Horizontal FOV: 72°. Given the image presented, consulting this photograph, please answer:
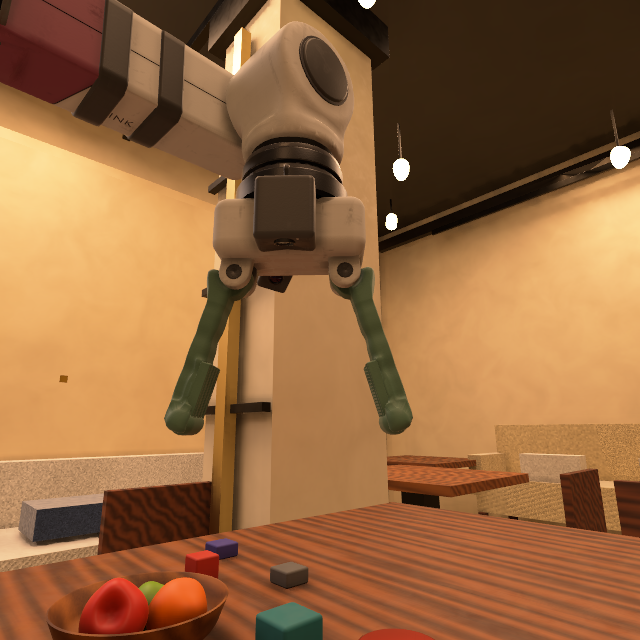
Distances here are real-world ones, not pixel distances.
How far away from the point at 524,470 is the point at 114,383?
3.172 m

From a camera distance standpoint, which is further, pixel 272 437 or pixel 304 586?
pixel 272 437

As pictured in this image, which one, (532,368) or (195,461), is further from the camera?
(532,368)

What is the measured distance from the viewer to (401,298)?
18.540 ft

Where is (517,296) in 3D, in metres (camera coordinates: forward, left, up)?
(4.532, -2.035, 0.242)

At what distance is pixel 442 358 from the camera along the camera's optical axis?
16.625 feet

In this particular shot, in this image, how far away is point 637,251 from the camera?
381.1cm

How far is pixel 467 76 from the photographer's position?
3323mm

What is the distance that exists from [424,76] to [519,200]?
1.757 m

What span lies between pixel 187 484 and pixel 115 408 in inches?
66.28

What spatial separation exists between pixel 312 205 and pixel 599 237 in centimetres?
466.5

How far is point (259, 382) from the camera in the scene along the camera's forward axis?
1709 mm

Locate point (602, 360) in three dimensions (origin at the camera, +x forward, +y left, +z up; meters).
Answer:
(3.876, -2.489, -0.357)

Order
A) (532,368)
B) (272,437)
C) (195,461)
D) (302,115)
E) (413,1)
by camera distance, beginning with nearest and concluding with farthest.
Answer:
(302,115) → (272,437) → (413,1) → (195,461) → (532,368)

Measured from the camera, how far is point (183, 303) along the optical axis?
3.571m

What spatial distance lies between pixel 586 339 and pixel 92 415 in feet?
13.500

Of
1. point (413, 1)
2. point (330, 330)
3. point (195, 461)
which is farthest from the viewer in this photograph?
point (195, 461)

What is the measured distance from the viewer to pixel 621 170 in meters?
4.004

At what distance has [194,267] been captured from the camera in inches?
145.64

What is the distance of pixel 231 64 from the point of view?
2374 mm

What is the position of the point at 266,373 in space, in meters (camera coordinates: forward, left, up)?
(1.684, 0.205, -0.205)

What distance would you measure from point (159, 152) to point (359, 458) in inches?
136.41

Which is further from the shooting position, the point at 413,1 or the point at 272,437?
the point at 413,1
